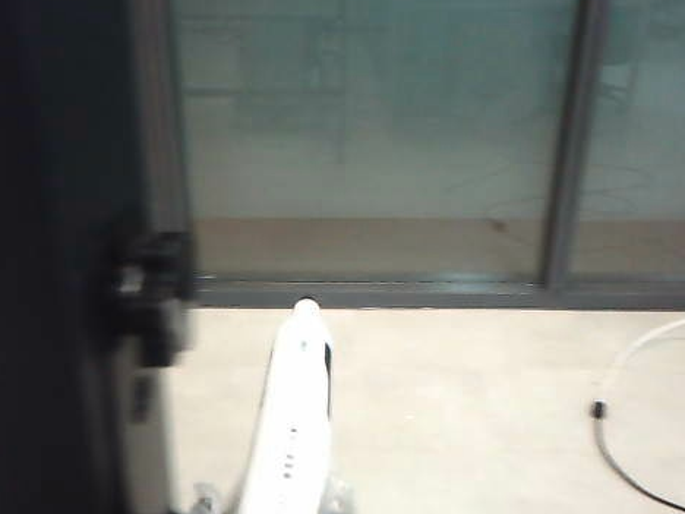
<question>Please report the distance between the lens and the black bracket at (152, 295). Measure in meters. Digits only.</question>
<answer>0.10</answer>
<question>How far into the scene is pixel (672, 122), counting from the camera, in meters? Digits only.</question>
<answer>1.75</answer>
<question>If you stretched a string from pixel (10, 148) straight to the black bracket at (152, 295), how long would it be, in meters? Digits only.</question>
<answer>0.03</answer>
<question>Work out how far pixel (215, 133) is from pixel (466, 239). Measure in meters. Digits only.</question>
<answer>0.76</answer>
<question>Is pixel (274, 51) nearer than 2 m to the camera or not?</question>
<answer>Yes.</answer>
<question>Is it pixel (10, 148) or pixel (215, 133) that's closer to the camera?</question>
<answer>pixel (10, 148)</answer>
